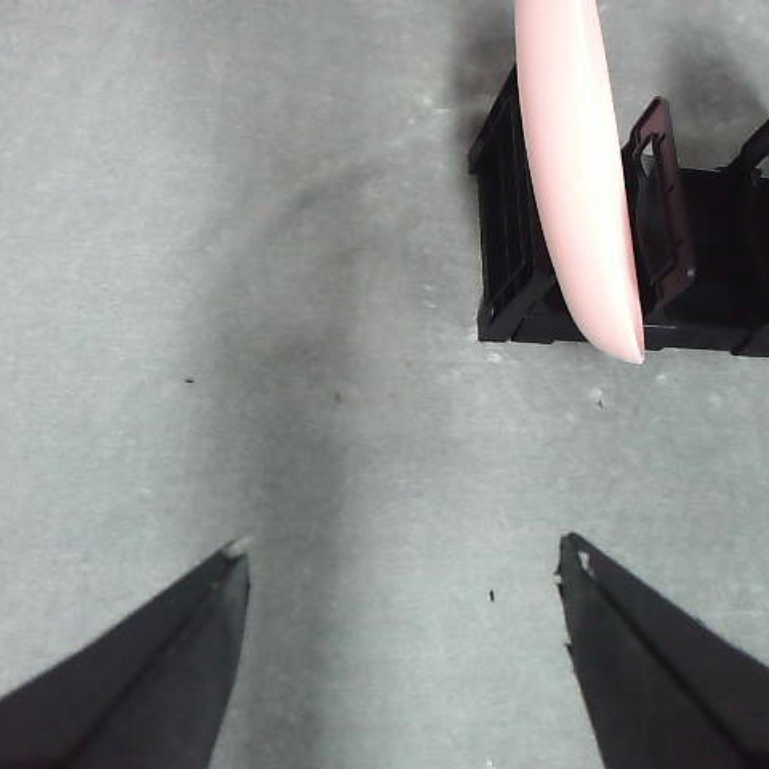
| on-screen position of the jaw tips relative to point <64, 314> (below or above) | Below. |
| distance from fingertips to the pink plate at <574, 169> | 19.8cm. |
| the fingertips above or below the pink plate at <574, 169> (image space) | Below. |
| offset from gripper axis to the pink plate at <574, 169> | 6.2cm right, 5.1cm up. |
